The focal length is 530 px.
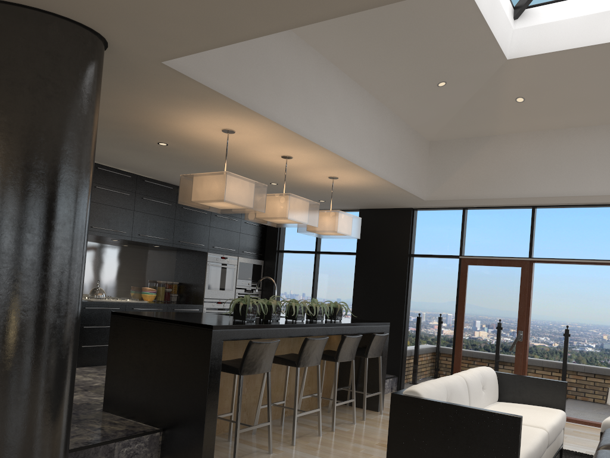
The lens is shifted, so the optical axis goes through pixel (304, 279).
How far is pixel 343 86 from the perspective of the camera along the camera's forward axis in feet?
17.1

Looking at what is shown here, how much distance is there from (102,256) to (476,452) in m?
5.89

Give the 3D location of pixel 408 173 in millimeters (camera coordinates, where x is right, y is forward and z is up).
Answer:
(1313, 6678, 1347)

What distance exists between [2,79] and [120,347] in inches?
91.0

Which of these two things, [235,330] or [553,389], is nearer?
[235,330]

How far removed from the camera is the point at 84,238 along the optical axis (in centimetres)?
302

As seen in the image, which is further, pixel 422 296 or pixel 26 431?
pixel 422 296

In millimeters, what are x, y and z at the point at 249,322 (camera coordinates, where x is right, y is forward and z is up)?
(-472, 4456, -363)

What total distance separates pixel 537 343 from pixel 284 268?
437 cm

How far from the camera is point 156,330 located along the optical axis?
164 inches

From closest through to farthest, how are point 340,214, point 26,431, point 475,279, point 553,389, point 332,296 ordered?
1. point 26,431
2. point 553,389
3. point 340,214
4. point 475,279
5. point 332,296

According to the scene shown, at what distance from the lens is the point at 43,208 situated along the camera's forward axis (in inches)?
110

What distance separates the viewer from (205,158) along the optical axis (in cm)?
578

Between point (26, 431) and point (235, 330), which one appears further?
point (235, 330)

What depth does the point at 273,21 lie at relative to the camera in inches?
106

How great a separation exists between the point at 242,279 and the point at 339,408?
3321 millimetres

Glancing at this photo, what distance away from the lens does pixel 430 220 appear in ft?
25.6

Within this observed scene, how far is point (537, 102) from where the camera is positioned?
5977 millimetres

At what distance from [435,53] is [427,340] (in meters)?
4.05

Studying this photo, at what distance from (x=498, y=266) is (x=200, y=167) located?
413 cm

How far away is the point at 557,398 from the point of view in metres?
4.70

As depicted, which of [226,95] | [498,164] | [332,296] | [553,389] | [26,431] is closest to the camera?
[26,431]

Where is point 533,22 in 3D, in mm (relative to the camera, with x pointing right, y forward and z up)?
(2297, 5287, 2582)
